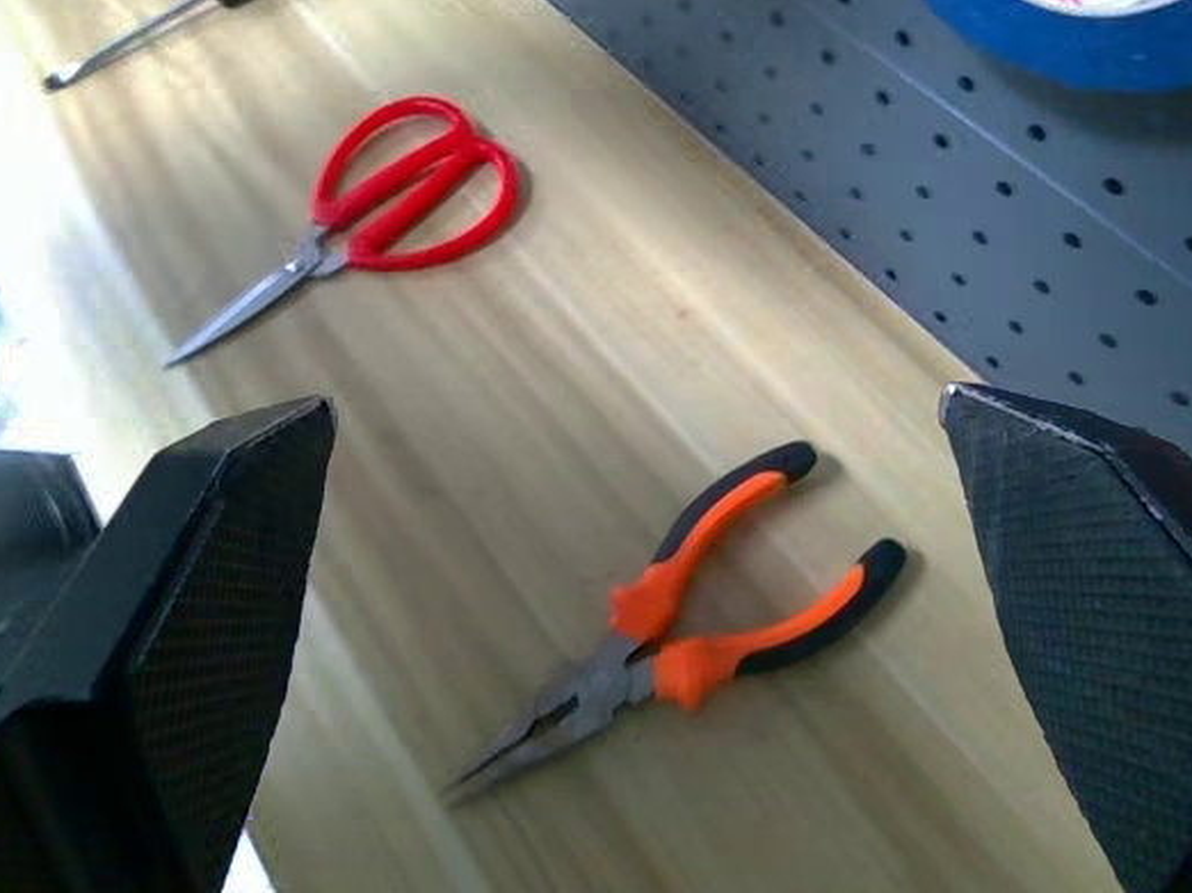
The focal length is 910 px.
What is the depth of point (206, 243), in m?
0.384
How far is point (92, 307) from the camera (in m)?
0.373
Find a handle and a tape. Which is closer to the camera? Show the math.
Handle: pixel (645, 608), depth: about 28.7 cm
Tape: pixel (1085, 30), depth: about 20.0 cm
Compare the depths: 20.0 < 28.7
Closer: tape
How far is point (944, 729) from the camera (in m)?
0.271
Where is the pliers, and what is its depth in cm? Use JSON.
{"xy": [633, 665], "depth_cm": 28.1}
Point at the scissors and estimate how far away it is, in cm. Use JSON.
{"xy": [412, 186], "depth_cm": 39.3}
